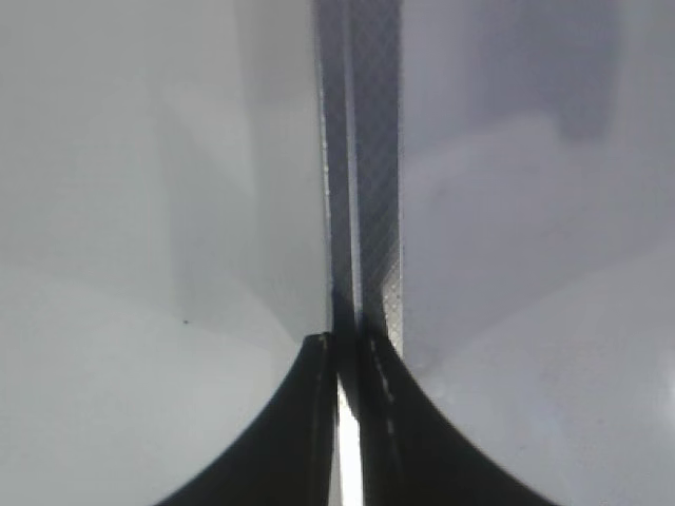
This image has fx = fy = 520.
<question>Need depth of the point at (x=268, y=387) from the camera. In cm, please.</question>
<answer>around 13.7 cm</answer>
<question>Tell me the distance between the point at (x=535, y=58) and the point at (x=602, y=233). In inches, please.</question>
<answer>around 1.8 in</answer>
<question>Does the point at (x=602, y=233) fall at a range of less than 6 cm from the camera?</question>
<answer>no</answer>
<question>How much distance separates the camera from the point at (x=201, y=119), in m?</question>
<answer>around 0.117 m</answer>
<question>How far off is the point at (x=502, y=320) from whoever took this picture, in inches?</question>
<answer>around 5.3 in</answer>
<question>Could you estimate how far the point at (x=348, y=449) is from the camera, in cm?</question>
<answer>around 12.5 cm</answer>
